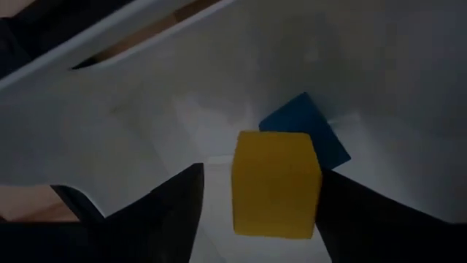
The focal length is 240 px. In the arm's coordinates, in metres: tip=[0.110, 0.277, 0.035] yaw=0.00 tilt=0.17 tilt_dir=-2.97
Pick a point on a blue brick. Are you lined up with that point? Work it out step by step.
Blue brick: pixel (314, 126)
Where the gripper would land: (256, 174)
Gap right in the image ≈ 0.026 m
Gap up in the image ≈ 0.021 m
Image right, in the arm's axes = (cos(yaw), sin(yaw)) = (cos(0.00), sin(0.00)) = (1.000, 0.000)
Image up, in the arm's axes = (-sin(yaw), cos(yaw)) = (0.000, 1.000)
Move = gap right * image right + gap up * image up = 0.026 * (1.000, 0.000) + 0.021 * (0.000, 1.000) = (0.026, 0.021) m
Goal = tip + move = (0.110, 0.277) + (0.026, 0.021) = (0.136, 0.298) m
Length of the move = sqrt(0.026^2 + 0.021^2) = 0.033 m
Lined up (within 0.02 m)? 0.033 >= 0.02, so no
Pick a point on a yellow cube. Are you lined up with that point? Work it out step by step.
Yellow cube: pixel (274, 183)
Where the gripper would land: (256, 174)
Gap right in the image ≈ 0.008 m
Gap up in the image ≈ 0.012 m (measured parallel to the ground, though from here the point appears below the landing spot)
Image right, in the arm's axes = (cos(yaw), sin(yaw)) = (cos(0.00), sin(0.00)) = (1.000, 0.000)
Image up, in the arm's axes = (-sin(yaw), cos(yaw)) = (0.000, 1.000)
Move = gap right * image right + gap up * image up = 0.008 * (1.000, 0.000) + 0.012 * (0.000, 1.000) = (0.008, 0.012) m
Goal = tip + move = (0.110, 0.277) + (0.008, 0.012) = (0.118, 0.289) m
Length of the move = sqrt(0.008^2 + 0.012^2) = 0.014 m
Lined up (within 0.02 m)? 0.014 < 0.02, so yes
